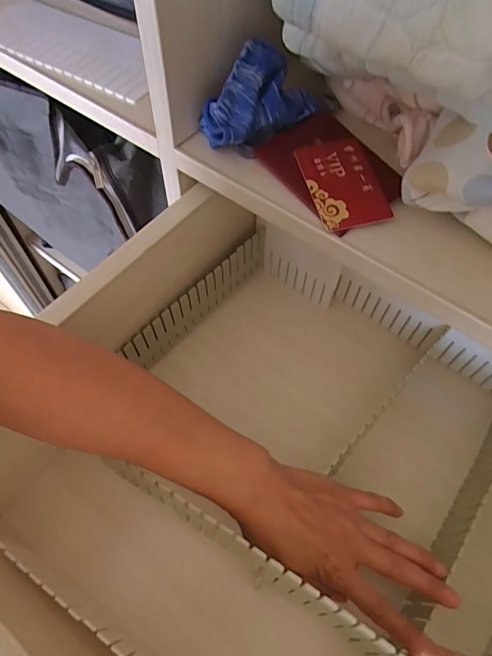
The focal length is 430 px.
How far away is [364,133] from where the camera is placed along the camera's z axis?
1.314 feet

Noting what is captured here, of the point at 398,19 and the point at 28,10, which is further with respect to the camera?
the point at 28,10

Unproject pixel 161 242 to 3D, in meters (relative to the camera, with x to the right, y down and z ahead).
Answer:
(-0.073, -0.074, 0.374)

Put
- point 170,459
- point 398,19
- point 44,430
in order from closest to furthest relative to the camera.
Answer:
point 398,19
point 44,430
point 170,459

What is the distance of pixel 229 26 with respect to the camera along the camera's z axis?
1.174ft

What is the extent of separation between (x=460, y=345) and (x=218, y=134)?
324 mm

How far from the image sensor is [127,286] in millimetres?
369

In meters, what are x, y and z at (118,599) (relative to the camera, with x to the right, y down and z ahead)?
(-0.113, 0.240, 0.380)

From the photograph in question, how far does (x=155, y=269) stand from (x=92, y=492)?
0.220 m

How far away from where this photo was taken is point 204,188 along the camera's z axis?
15.60 inches

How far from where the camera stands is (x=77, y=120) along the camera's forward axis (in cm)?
59.0

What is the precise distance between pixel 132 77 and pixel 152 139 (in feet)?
0.347

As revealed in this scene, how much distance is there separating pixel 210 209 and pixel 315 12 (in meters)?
0.210

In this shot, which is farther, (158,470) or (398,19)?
(158,470)

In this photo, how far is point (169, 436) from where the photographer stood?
0.889 ft

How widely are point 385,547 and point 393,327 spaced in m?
0.255

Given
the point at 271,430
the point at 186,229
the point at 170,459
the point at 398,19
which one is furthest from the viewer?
the point at 271,430

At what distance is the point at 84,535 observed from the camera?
398mm

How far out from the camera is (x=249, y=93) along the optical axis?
33.9 cm

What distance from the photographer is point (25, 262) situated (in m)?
0.889

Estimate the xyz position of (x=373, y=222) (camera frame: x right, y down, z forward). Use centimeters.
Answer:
(9.6, -8.0, 32.5)

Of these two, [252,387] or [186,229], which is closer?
[186,229]

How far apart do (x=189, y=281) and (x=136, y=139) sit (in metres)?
0.139
